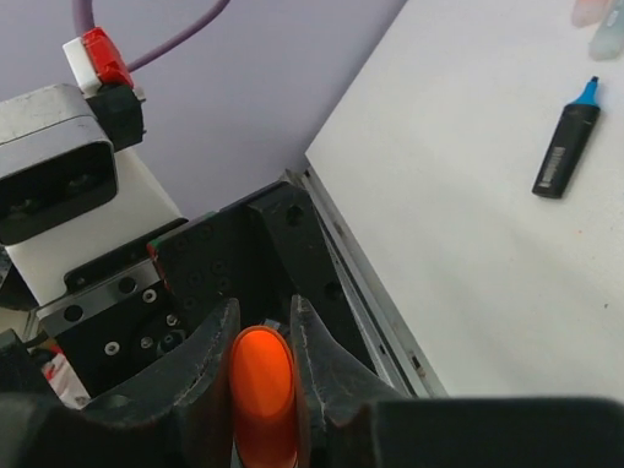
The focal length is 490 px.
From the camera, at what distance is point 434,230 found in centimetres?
47.1

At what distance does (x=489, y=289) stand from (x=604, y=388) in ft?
0.370

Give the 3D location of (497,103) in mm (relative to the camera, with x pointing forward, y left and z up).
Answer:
(465, -173, 122)

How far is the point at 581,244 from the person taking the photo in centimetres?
35.1

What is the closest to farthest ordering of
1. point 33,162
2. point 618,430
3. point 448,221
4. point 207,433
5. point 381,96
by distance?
point 618,430 → point 207,433 → point 33,162 → point 448,221 → point 381,96

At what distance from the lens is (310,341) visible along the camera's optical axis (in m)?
0.102

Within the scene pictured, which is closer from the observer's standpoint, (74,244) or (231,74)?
(74,244)

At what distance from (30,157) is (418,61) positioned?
1.769ft

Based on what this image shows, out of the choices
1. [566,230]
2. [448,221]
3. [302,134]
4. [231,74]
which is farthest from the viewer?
[302,134]

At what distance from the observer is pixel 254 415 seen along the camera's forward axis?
0.351ft

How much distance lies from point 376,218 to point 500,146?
156 mm

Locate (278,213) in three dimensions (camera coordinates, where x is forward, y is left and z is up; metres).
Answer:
(0.180, 0.012, 0.007)

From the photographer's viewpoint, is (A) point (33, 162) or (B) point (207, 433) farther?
(A) point (33, 162)

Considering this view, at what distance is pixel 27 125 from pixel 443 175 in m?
0.414

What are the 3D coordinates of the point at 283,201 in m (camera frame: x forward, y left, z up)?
(0.181, 0.011, 0.012)

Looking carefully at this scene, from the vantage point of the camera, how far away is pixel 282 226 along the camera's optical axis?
180 millimetres

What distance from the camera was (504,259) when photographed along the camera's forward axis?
39.7 cm

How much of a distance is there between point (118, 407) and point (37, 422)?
0.035 m

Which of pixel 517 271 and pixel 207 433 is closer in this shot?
pixel 207 433

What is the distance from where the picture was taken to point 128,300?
181 millimetres

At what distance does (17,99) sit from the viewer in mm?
135

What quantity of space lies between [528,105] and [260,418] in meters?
0.413

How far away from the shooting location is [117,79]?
14.8 centimetres
